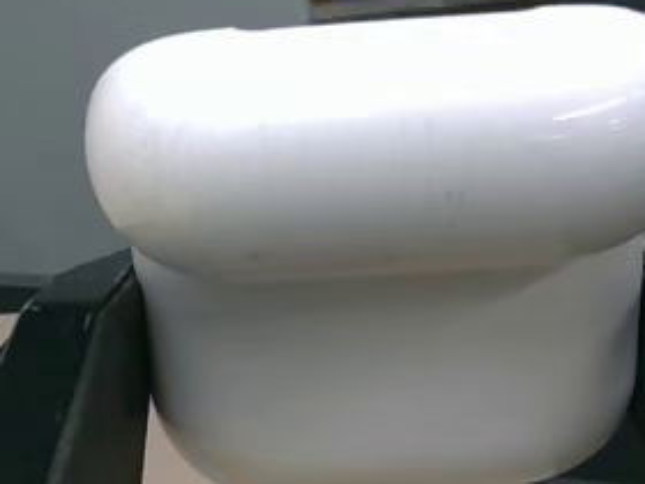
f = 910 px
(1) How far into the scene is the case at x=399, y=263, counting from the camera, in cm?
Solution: 7.9 centimetres.
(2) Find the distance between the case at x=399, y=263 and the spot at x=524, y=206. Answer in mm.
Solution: 12 millimetres.
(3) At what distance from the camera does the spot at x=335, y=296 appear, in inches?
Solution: 3.4 inches.
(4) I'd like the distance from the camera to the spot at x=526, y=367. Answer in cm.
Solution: 8.7 centimetres.
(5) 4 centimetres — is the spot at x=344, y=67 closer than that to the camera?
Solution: No.
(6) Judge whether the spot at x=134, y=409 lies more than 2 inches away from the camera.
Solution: Yes.
